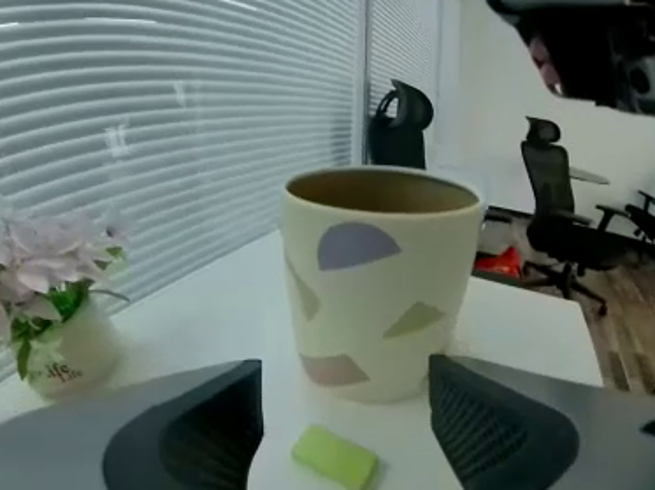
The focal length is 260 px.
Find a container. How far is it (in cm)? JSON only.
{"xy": [380, 302], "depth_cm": 17.8}
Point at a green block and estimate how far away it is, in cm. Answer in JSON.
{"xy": [332, 457], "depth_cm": 16.8}
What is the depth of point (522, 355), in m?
0.277
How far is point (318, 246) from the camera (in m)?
0.175
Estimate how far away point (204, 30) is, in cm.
33.6
